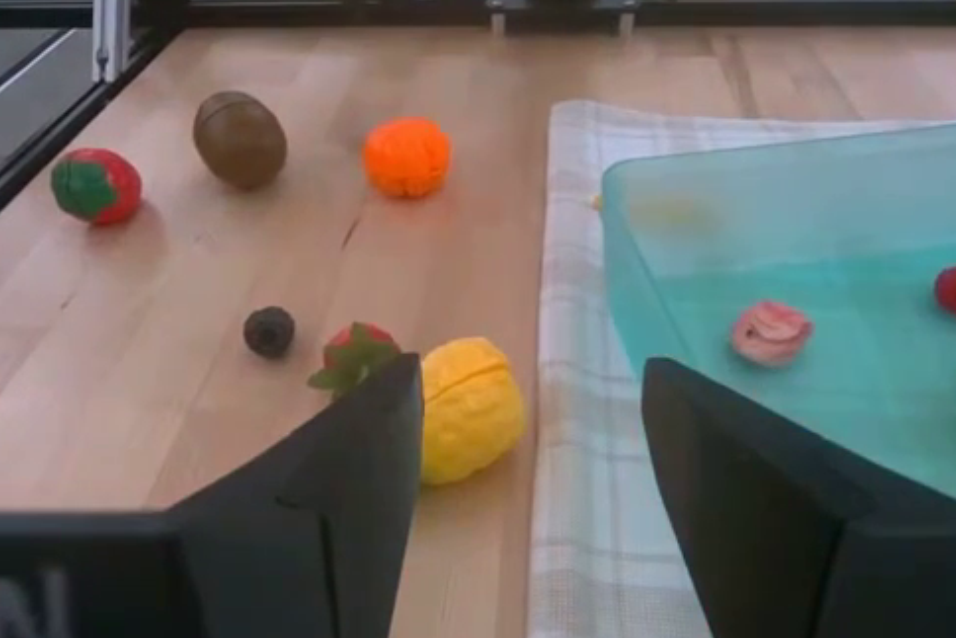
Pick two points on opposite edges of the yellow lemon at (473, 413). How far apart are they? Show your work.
True span ≈ 5.0 cm
Endpoints: (472, 473), (475, 339)
Span in pixels = √((475 − 472)² + (473 − 339)²) = 134 px
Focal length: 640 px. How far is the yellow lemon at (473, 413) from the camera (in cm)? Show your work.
Distance = focal length × true span / span in pixels = 640 × 5.0 / 134 = 23.9 cm
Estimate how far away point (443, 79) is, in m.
0.489
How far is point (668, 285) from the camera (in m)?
0.318
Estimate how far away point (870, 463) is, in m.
0.071
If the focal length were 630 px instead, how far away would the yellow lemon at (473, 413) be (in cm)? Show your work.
Distance = focal length × true span / span in pixels = 630 × 5.0 / 134 = 23.5 cm
